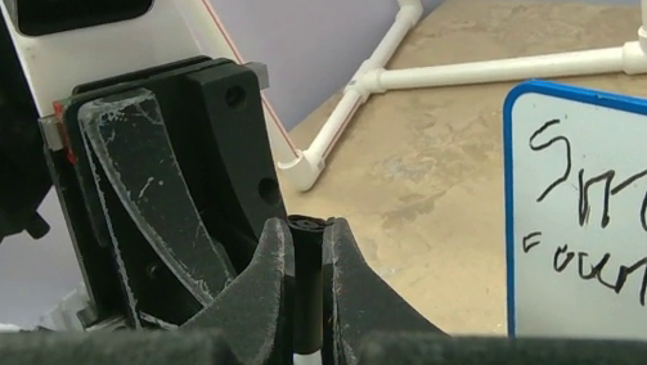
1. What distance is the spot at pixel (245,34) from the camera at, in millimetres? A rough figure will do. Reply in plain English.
Seen from the camera, the spot at pixel (245,34) lies at a depth of 753 millimetres.
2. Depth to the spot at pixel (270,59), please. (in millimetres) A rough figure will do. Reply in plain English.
Along the camera's viewing axis, the spot at pixel (270,59) is 786 millimetres out.
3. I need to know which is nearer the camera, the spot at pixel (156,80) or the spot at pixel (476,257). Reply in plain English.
Between the spot at pixel (476,257) and the spot at pixel (156,80), the nearer to the camera turns out to be the spot at pixel (156,80).
